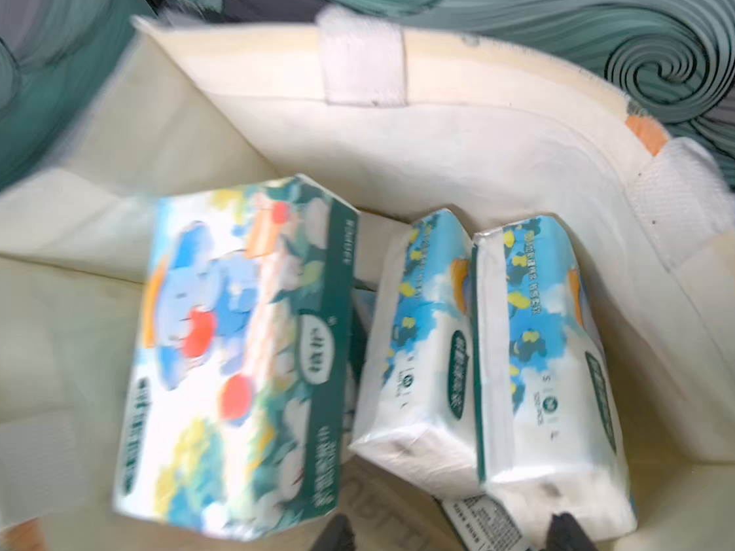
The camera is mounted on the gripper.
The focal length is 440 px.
Let me know the depth of the bag seen at (482, 108). 20.2cm
For point (118, 98) and point (605, 527), how much farther from the camera is the first? 5.6cm
Okay, how far behind point (213, 497) does point (109, 442) sit? 4.2cm
Quick one: depth of the elephant pack seen at (237, 355)? 19.4cm
Farther one, point (525, 488) or point (250, 230)? point (250, 230)
Give the depth of point (454, 235) relative to the camera. 25.6cm
Please compute the straight-line distance between the elephant pack seen at (237, 355) and the bag seen at (482, 108). 14.9cm
From point (525, 488), how far is point (109, 442)? 19.1cm
